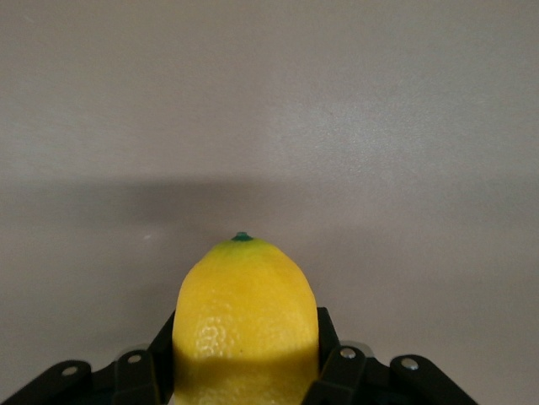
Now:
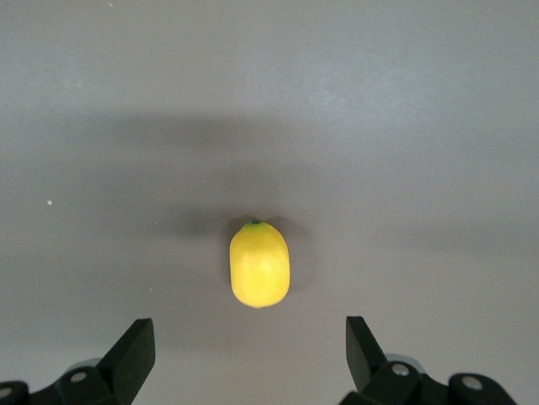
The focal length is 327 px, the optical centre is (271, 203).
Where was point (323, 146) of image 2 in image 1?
[414, 101]
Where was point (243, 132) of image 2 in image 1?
[287, 84]
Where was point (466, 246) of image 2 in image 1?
out of view
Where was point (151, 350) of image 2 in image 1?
on the gripper
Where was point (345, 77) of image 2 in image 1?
out of view
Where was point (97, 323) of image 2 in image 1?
out of view
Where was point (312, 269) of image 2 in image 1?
[401, 306]
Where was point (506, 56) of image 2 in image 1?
out of view
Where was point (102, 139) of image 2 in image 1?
[61, 107]
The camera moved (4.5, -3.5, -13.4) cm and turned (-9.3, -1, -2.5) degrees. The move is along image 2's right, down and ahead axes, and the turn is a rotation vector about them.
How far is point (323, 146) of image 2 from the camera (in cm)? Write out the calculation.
Match in image 1: (414, 101)
Lens distortion: small
With the camera's turn undone = (414, 101) rotated by (9.3, 1, 2.5) degrees = (437, 45)
Shift in x = 437 - 323 = 114 px
Pixels from centre = 437 - 271 = 166 px
Depth = (focal length * move right - pixels from centre * move ahead) / shift = (327 * 4.5 - 166 * (-13.4)) / 114 = (1471.5 - (-2224.4)) / 114 = 3695.9 / 114 = 32.4 cm
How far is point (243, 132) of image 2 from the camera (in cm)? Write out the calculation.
Match in image 1: (287, 84)
Lens distortion: small
With the camera's turn undone = (287, 84) rotated by (9.3, 1, 2.5) degrees = (301, 20)
Shift in y = 20 - 132 = -112 px
Pixels from centre = 20 - 203 = -183 px
Depth = (focal length * move down - pixels from centre * move ahead) / shift = (327 * (-3.5) - (-183) * (-13.4)) / (-112) = (-1144.5 - 2452.2) / (-112) = -3596.7 / (-112) = 32.1 cm
